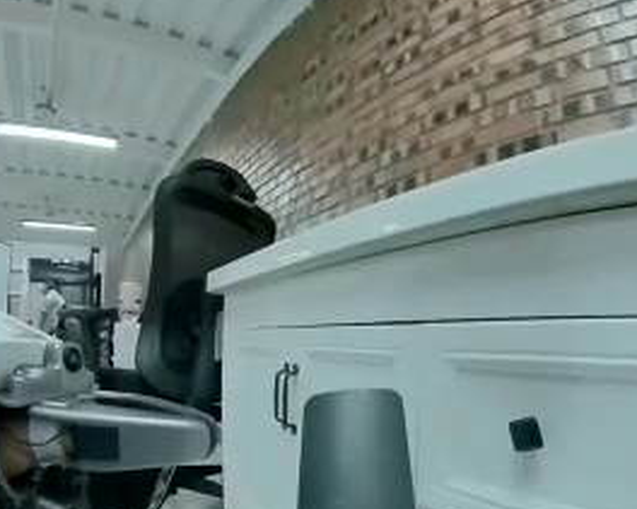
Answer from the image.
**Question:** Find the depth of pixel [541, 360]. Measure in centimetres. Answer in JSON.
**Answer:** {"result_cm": 27.6}

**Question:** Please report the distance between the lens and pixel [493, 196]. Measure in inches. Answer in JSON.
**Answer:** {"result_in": 12.4}

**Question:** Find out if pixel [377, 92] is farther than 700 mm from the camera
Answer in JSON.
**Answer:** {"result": true}

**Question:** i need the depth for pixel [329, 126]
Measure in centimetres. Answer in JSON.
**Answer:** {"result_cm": 151.2}

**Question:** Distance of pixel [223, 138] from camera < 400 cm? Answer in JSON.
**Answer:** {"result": true}

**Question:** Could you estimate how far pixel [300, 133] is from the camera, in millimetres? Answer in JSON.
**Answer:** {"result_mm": 1707}

